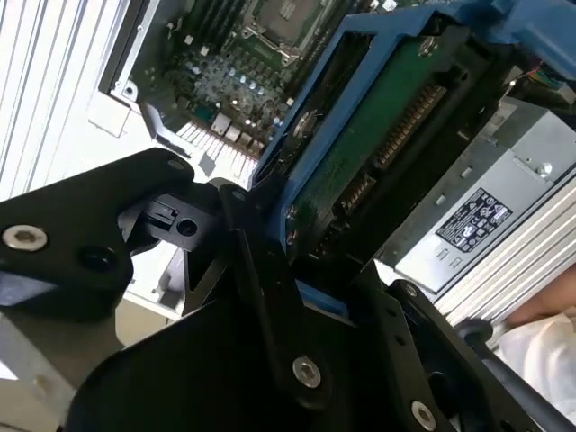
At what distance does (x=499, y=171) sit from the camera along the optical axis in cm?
34.3

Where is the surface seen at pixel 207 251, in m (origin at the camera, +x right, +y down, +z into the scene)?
(-0.025, 0.012, 0.113)

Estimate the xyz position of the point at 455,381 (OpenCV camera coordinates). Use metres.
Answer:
(0.046, 0.045, 0.096)

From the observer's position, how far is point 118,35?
29.8 centimetres

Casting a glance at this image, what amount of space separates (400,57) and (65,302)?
0.108 metres

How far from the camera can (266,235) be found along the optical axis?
0.101 metres

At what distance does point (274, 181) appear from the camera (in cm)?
14.3

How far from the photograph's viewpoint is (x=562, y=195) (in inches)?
21.35

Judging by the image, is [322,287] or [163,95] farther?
[163,95]

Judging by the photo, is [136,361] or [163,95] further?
[163,95]

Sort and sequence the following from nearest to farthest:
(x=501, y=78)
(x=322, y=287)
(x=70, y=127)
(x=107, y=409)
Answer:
(x=107, y=409) → (x=501, y=78) → (x=322, y=287) → (x=70, y=127)

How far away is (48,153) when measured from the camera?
1.716 ft

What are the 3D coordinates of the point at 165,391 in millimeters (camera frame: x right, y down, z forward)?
(-20, 29, 59)

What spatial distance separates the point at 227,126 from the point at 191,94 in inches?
2.46

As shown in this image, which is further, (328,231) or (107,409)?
(328,231)

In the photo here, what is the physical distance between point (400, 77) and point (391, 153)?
0.078 feet

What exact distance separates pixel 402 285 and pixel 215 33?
0.402 meters

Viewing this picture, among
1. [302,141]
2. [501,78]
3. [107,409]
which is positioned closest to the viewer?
[107,409]

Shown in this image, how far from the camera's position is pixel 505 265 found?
1.941 feet

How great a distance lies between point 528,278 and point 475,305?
0.098m

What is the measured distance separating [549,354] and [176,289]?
754 millimetres

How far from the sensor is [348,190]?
0.106m

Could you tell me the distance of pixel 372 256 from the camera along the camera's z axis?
0.364 feet
